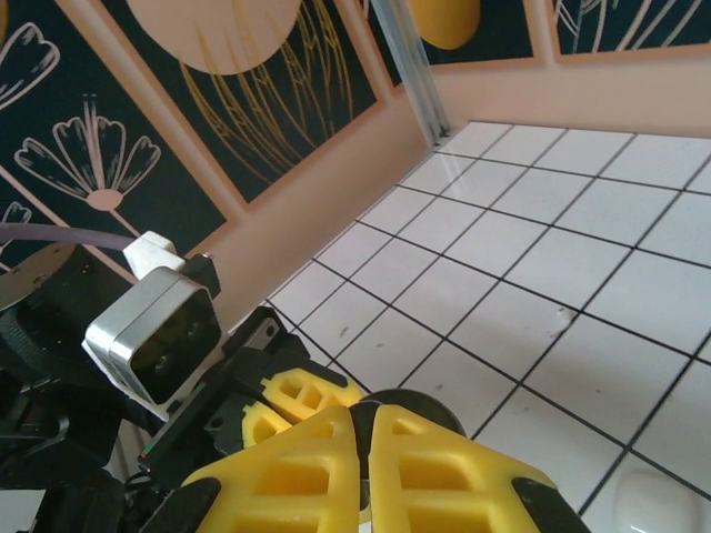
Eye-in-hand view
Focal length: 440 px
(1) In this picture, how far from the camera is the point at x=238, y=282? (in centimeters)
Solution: ~74 cm
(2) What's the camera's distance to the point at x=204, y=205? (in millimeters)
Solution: ~680 mm
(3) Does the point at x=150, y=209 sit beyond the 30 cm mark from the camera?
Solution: Yep
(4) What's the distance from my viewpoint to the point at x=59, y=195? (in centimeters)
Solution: ~57 cm
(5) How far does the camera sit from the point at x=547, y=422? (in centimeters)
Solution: ~38 cm
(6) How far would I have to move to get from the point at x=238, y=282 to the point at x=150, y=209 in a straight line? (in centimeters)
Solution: ~18 cm
